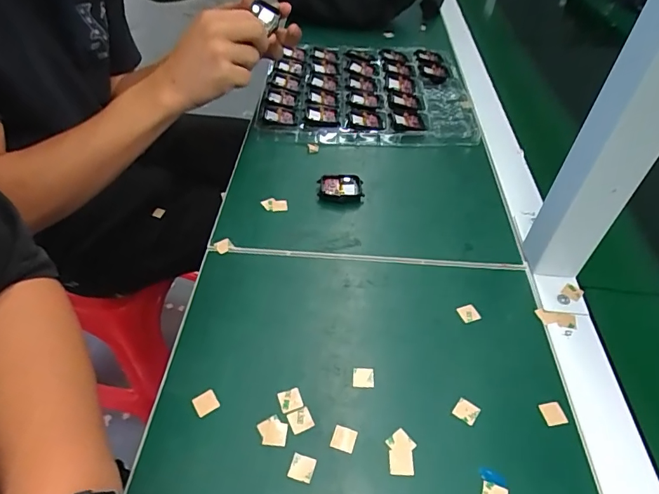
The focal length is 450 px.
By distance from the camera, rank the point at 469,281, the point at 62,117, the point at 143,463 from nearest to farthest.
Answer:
1. the point at 143,463
2. the point at 469,281
3. the point at 62,117

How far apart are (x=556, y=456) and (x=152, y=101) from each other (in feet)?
1.61

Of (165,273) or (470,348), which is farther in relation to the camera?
(165,273)

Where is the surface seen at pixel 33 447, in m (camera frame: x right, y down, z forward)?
(-0.163, 0.111, 0.246)

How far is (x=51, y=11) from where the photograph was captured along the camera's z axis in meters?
0.55

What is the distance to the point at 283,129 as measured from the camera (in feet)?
1.78

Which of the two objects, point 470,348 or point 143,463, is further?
point 470,348

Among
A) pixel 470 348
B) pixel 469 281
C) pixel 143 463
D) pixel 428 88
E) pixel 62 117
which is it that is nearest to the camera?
pixel 143 463

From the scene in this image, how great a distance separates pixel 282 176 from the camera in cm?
49.5

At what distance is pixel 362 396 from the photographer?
0.33 m

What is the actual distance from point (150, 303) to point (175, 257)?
18.8 centimetres

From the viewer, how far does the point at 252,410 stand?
1.040ft

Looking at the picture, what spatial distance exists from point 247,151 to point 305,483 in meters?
0.36

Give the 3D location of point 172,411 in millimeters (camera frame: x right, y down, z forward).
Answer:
(-111, 116, 315)

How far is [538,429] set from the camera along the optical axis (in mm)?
314

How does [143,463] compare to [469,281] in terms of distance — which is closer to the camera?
[143,463]

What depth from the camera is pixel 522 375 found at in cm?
33.9

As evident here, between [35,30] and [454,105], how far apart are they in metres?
0.53

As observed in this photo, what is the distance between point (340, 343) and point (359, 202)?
175 mm

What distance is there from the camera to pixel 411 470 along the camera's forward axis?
29.1 cm

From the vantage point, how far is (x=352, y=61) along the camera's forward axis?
67.9 cm

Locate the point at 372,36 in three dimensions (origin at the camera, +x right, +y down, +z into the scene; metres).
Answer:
(0.070, -0.339, 0.720)

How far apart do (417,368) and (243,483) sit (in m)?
0.15
